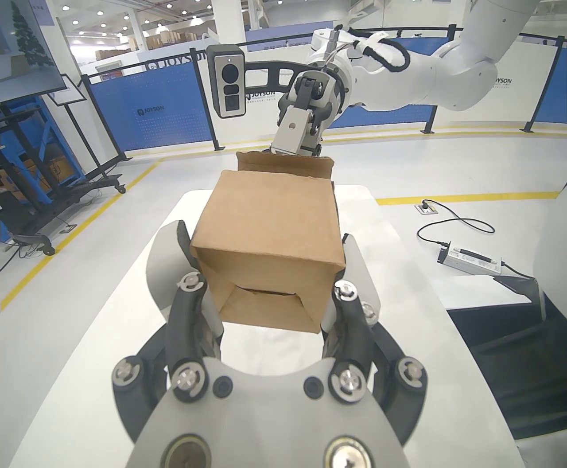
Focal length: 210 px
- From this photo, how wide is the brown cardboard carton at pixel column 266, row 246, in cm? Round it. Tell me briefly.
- 8cm wide.
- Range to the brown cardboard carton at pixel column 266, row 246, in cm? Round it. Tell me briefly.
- It's about 10cm away.
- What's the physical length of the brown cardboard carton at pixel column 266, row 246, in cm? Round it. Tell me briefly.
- 12cm or so.
